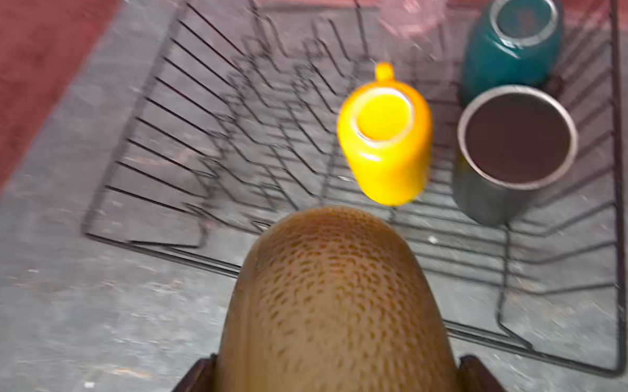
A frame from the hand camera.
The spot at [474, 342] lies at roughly 32.4 centimeters from the camera.
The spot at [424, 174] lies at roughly 32.8 centimeters from the camera.
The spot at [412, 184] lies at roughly 32.6 centimeters from the camera.
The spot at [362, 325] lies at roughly 7.5 centimeters from the camera.
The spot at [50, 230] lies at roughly 53.4 centimeters from the camera.
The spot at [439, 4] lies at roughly 32.3 centimeters from the camera.
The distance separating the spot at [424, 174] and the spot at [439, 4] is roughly 15.2 centimeters.
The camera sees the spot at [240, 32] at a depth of 55.8 centimeters.
